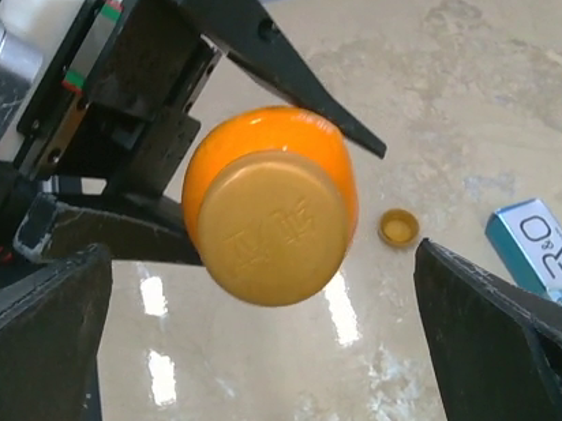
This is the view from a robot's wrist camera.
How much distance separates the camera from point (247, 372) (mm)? 506
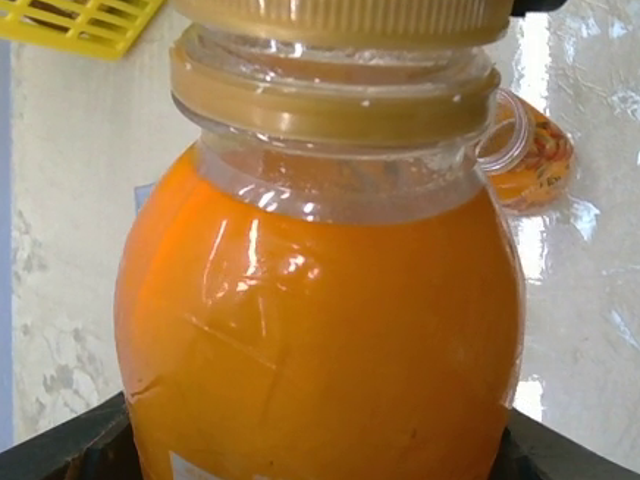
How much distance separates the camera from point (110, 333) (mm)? 539
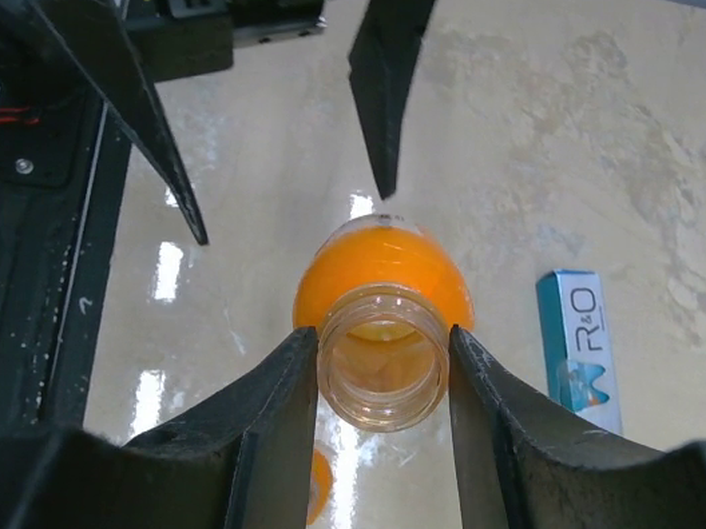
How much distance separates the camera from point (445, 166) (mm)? 553
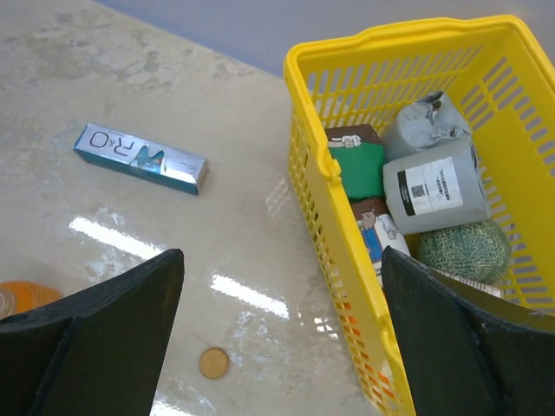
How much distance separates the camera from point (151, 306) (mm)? 113
